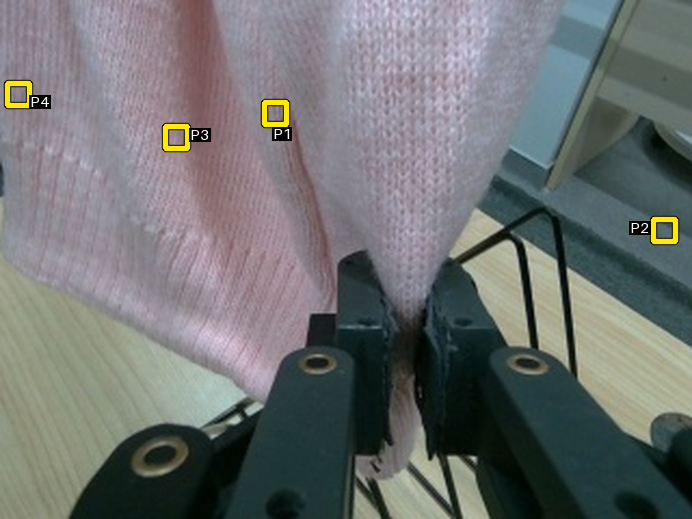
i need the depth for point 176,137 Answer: I'd estimate 5.5 in.
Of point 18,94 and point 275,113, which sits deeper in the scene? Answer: Point 18,94 is farther.
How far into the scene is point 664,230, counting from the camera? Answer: Roughly 53.0 in.
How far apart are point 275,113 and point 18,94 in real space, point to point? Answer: Close to 3.3 in.
